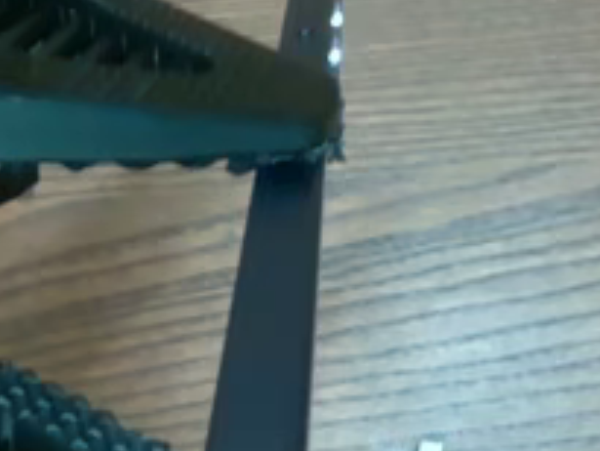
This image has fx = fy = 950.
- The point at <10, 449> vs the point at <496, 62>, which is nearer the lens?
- the point at <10, 449>
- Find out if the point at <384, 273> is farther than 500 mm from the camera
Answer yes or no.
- no
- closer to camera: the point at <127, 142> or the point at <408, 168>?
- the point at <127, 142>
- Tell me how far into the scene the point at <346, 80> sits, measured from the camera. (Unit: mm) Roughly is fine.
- 369 mm
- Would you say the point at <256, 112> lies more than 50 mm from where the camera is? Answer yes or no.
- yes
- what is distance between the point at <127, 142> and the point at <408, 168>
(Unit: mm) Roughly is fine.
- 258 mm
